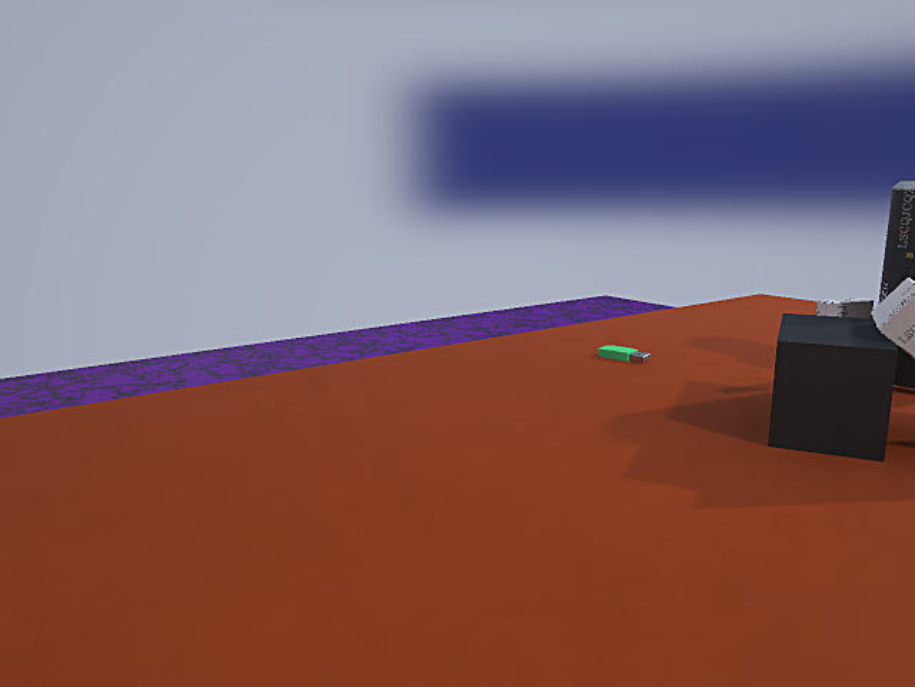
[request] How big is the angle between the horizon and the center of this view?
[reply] About 13°
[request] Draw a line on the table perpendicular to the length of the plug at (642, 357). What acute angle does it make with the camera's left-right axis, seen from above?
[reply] About 47°
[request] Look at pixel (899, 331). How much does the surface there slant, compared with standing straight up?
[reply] About 0°
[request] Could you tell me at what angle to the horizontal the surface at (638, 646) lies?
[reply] About 0°
